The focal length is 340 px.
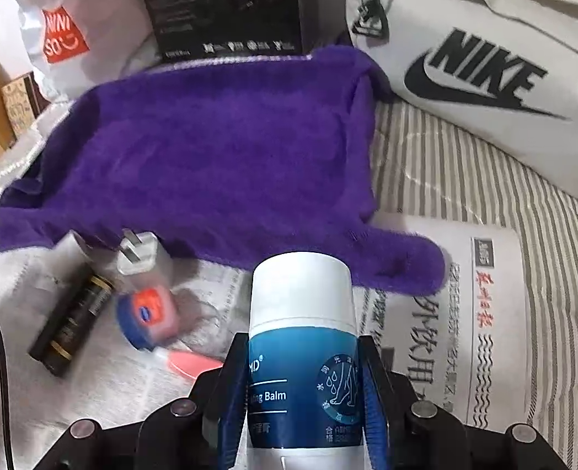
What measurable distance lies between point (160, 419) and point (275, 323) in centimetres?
4.1

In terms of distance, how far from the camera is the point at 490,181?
23.5 centimetres

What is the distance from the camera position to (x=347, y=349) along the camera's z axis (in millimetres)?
89

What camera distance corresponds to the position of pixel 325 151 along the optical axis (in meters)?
0.262

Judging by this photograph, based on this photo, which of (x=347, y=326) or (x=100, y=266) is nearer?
(x=347, y=326)

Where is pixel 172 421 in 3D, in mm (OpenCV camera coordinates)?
(-26, 41, 64)

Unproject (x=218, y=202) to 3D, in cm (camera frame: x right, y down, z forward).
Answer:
(-5.2, -2.4, 24.4)

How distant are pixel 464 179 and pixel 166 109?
0.995ft

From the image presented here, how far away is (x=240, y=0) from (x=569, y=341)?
0.459 metres

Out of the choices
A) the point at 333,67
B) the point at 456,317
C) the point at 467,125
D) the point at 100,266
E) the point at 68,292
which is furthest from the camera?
the point at 333,67

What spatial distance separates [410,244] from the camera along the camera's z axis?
0.172 metres

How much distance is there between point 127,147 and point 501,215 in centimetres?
33.8

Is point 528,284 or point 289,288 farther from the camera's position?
point 528,284

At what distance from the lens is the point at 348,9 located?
283 millimetres

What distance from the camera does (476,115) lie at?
24.2 cm

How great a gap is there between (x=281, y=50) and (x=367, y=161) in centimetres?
26.4

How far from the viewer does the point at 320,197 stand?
0.765 feet

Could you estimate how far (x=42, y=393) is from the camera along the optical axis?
0.555 feet

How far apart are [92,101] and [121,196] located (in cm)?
18.5

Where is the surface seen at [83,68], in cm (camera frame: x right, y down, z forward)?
(-29.0, -23.7, 37.2)

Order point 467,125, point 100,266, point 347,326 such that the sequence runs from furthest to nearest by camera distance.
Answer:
point 467,125 > point 100,266 > point 347,326

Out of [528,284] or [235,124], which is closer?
[528,284]

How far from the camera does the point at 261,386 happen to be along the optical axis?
85 millimetres
